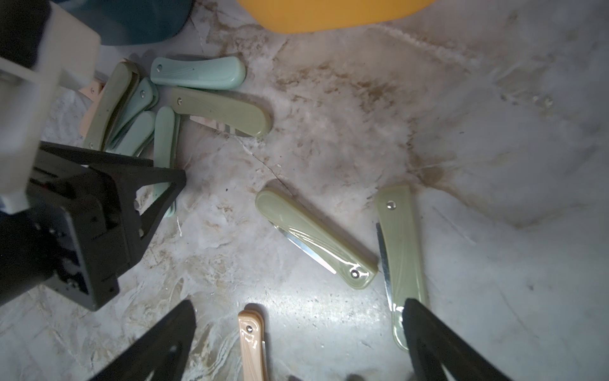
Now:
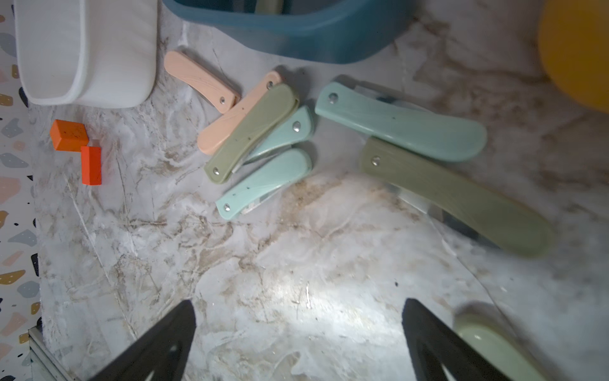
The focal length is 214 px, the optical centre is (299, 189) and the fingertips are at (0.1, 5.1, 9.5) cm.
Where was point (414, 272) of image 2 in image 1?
[234, 176]
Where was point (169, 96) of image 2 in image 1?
[58, 101]
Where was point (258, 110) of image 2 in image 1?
[110, 86]
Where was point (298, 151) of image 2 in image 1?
[147, 112]
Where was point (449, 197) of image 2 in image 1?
[217, 111]
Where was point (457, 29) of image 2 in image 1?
[221, 4]
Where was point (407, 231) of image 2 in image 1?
[224, 148]
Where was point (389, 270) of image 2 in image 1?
[221, 182]
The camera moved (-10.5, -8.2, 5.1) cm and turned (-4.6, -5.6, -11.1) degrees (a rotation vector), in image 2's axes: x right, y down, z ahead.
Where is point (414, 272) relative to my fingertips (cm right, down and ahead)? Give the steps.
In image 1: (234, 176)
Lens distortion: small
With the camera's turn undone = (234, 176) rotated by (4.6, 5.6, 11.1) degrees = (261, 149)
Shift in x = 261 - 414 = -153 px
Pixels from centre = 261 - 299 = -38 px
Depth = (focal length * move right - pixels from centre * move ahead) / shift = (214 * (-10.5) - (-38) * 5.1) / (-153) = (-2247 - (-193.8)) / (-153) = -2053.2 / (-153) = 13.4 cm
Right of the camera ~ 7.1 cm
Down from the camera ~ 4.9 cm
From the fingertips = (right, down, depth) - fingertips = (7.1, 4.9, 13.4) - (0.1, 5.1, 9.5) = (7.0, -0.2, 3.9) cm
Would closing now pinch that exact spot? no
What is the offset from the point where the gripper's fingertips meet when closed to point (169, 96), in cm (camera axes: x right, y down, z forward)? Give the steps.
In image 1: (58, 101)
Lens distortion: small
With the camera's turn undone = (58, 101) rotated by (4.6, 5.6, 11.1) degrees = (113, 49)
Shift in x = 113 - 169 = -56 px
Pixels from centre = 113 - 299 = -186 px
Depth = (focal length * move right - pixels from centre * move ahead) / shift = (214 * (-10.5) - (-186) * 5.1) / (-56) = (-2247 - (-948.6)) / (-56) = -1298.4 / (-56) = 23.2 cm
Right of the camera ~ -14.1 cm
Down from the camera ~ -9.4 cm
From the fingertips = (right, down, depth) - fingertips = (-14.1, -9.4, 23.2) - (0.1, 5.1, 9.5) = (-14.2, -14.5, 13.7) cm
Would closing now pinch that exact spot? no
